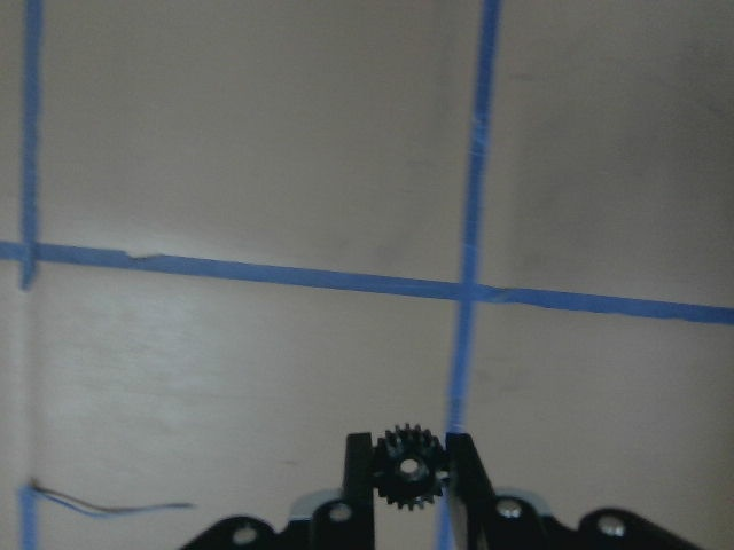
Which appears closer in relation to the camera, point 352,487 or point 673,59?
point 352,487

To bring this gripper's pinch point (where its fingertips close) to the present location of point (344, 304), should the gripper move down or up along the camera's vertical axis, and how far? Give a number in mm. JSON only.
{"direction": "up", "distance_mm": 41}

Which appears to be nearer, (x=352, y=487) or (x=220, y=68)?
(x=352, y=487)

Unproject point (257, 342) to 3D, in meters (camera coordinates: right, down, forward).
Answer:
(-0.064, 0.038, 0.305)

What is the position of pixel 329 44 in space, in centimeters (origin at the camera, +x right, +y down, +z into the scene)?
(-2.1, -12.4, 28.7)

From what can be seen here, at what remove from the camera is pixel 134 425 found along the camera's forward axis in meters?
0.310

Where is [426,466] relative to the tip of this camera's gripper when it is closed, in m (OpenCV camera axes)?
(0.004, -0.003, -0.007)

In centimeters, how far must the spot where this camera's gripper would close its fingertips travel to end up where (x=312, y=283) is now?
15.8

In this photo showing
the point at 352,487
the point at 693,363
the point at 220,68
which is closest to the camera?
the point at 352,487

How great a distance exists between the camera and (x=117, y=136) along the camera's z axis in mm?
290

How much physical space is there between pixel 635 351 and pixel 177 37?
311 mm

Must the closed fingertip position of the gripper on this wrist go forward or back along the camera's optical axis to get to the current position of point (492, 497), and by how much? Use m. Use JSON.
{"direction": "back", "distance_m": 0.041}

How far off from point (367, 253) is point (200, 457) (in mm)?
155

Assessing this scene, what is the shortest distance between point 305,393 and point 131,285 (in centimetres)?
11.6

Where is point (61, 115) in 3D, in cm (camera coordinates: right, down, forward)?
(-16.7, -8.7, 28.8)

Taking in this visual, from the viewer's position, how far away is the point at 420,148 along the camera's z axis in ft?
0.966

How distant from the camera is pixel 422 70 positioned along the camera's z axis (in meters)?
0.289

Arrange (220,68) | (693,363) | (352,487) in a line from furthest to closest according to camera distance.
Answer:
(693,363)
(220,68)
(352,487)

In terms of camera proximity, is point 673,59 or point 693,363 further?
point 693,363

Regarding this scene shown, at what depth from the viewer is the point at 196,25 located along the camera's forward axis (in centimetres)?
28.4

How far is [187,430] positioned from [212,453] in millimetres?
20

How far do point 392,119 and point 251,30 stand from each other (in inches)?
3.50

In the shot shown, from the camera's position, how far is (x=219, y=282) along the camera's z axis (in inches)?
11.85

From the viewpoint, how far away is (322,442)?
1.028 ft

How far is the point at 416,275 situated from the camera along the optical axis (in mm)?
303

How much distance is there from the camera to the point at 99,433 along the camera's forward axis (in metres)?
0.310

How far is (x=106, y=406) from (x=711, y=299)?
1.167 feet
